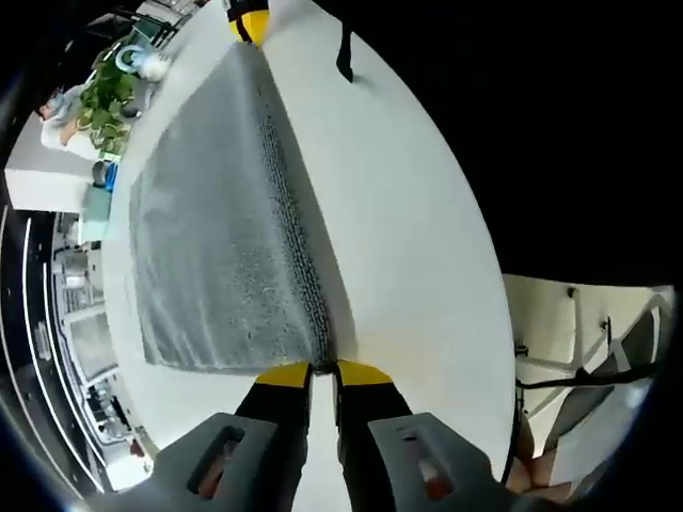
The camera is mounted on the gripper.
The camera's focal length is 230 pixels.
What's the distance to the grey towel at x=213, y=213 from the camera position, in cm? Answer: around 16.0cm
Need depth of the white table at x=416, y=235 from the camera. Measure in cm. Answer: around 10.3cm
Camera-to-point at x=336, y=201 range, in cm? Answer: around 12.2cm
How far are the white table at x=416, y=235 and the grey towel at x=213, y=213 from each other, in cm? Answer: around 14.7cm
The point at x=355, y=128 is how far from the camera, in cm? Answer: around 11.6cm
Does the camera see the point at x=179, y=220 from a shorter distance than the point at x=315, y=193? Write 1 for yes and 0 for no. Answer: 0
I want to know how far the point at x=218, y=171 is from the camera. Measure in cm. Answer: around 16.0cm
